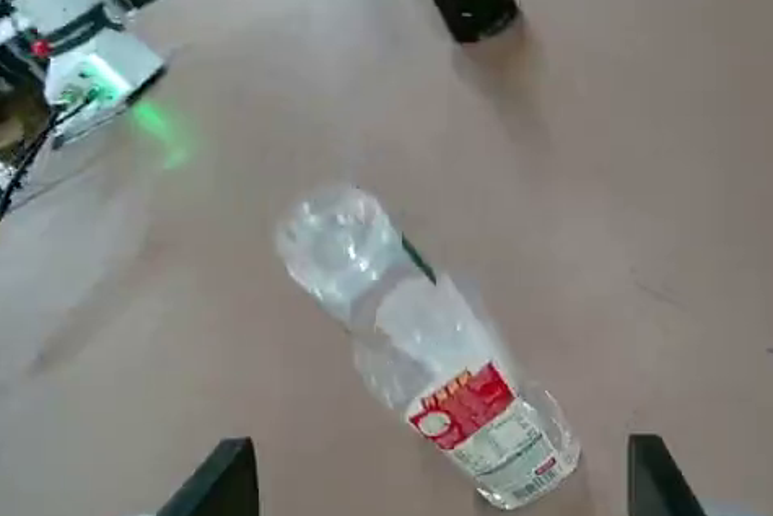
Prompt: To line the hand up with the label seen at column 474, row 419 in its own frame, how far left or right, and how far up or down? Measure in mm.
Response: right 5; down 44

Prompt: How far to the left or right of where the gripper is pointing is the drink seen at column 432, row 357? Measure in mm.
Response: left 12

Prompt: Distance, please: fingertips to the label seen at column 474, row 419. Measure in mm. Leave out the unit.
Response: 116

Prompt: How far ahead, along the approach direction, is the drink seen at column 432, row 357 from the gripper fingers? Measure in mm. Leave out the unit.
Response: 99

